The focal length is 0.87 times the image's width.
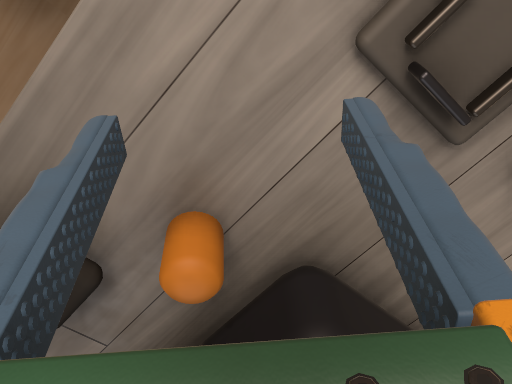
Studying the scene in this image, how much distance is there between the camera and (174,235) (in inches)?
14.74

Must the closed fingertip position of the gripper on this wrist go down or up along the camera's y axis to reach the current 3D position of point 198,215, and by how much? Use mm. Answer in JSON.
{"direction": "down", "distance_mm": 44}

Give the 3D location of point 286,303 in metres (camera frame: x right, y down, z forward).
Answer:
(0.026, 0.096, 0.384)

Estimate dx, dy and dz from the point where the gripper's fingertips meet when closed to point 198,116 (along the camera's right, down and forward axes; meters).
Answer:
(-0.036, -0.035, 0.182)

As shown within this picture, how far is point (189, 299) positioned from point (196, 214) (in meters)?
0.074

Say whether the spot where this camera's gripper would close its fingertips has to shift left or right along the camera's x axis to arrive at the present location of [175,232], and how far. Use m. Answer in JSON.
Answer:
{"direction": "left", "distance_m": 0.059}

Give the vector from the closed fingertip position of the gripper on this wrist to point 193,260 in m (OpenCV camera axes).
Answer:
(-0.039, 0.077, 0.180)

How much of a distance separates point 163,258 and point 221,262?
0.047 meters

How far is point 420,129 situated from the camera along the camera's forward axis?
36.7 cm

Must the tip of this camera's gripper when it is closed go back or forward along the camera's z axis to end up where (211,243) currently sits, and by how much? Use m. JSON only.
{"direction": "forward", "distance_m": 0.202}

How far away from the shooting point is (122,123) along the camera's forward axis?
0.348m

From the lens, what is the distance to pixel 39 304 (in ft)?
0.308

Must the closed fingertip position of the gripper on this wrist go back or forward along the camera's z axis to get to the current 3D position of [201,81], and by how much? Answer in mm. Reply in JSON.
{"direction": "forward", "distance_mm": 167}

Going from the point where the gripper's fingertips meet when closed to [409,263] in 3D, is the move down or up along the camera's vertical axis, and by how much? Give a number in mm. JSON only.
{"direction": "down", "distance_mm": 40}

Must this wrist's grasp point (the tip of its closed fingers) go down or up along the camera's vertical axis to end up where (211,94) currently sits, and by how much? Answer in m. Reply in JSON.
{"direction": "up", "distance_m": 0.050}

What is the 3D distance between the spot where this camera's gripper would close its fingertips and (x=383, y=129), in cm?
5.6

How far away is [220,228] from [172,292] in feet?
0.239

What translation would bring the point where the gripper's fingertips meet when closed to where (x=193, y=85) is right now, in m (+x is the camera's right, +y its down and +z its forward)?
(-0.038, -0.056, 0.169)

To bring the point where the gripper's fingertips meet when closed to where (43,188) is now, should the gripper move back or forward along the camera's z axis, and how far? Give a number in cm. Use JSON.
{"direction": "back", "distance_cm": 4.5}

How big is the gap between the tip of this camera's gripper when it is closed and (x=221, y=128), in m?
0.192
